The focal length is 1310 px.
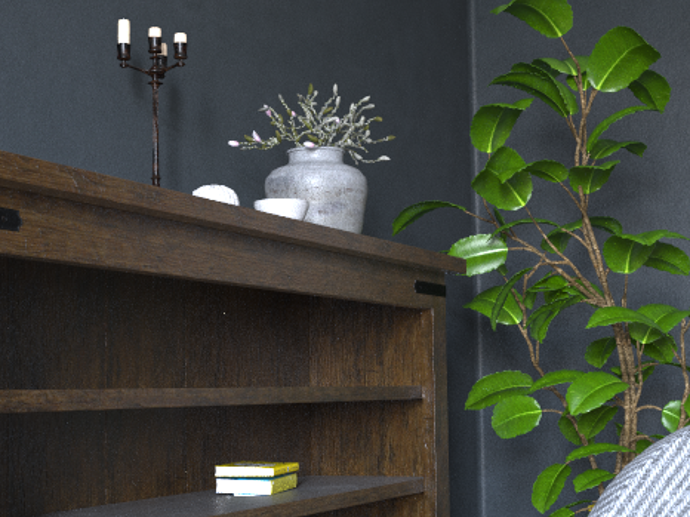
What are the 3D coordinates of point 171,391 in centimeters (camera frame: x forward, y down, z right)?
(227, 23, -30)

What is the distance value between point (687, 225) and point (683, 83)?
19.4 inches

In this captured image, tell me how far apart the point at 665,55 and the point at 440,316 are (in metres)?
1.72

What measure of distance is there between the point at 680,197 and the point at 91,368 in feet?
8.24

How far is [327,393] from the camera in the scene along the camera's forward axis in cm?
281

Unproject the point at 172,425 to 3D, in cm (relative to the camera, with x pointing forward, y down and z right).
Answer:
(289, 37, -38)

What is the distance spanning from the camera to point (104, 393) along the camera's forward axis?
6.90ft

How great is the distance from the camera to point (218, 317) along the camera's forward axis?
3088mm

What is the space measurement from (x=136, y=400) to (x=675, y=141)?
9.28ft

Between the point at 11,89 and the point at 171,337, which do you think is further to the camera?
the point at 171,337

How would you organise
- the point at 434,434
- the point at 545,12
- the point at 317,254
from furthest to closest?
the point at 545,12, the point at 434,434, the point at 317,254

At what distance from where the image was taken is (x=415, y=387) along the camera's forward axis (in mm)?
3238

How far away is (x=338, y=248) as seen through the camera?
273cm

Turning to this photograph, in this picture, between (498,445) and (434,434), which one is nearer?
(434,434)

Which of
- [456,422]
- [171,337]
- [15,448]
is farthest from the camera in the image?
[456,422]

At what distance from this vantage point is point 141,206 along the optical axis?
209 cm

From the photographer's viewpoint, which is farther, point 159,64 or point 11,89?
point 159,64

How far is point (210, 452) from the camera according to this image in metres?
3.02

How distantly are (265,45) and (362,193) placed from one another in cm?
62

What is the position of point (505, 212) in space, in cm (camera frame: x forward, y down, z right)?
(475, -17, 58)

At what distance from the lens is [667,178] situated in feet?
14.8

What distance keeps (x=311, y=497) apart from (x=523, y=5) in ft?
5.04

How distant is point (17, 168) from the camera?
72.2 inches
